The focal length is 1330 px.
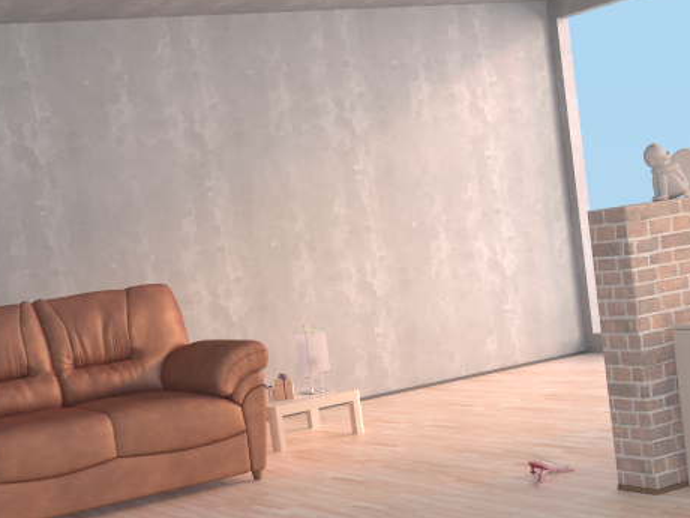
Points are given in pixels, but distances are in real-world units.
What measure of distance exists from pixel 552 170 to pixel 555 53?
2.64 ft

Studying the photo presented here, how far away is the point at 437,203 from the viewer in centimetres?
885

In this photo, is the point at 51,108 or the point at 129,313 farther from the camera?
the point at 51,108

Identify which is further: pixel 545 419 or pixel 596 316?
pixel 596 316

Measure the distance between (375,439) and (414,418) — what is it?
23.5 inches

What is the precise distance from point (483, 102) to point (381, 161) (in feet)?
3.04

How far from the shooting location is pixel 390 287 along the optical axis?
864 centimetres

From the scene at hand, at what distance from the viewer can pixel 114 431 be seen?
580 centimetres

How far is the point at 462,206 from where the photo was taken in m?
8.96

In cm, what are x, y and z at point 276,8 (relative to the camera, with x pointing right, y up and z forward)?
(-41, 151, 815)

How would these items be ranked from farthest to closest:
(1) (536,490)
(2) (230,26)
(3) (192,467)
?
(2) (230,26), (3) (192,467), (1) (536,490)

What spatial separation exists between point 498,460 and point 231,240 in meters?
2.76

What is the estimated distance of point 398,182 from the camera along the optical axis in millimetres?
8706

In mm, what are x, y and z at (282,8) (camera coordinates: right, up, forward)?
(-379, 1512, 8181)

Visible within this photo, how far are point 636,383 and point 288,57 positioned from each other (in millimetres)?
4105

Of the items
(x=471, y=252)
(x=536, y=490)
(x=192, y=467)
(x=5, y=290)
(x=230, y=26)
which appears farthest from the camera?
(x=471, y=252)

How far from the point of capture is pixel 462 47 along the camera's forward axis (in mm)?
9014

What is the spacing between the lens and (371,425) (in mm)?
7389

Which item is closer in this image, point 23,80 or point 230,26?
point 23,80

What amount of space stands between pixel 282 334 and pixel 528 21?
288 cm

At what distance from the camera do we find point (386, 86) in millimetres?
8692

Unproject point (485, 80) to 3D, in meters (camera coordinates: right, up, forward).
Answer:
(0.94, 1.20, 9.10)

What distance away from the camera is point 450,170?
8922 millimetres
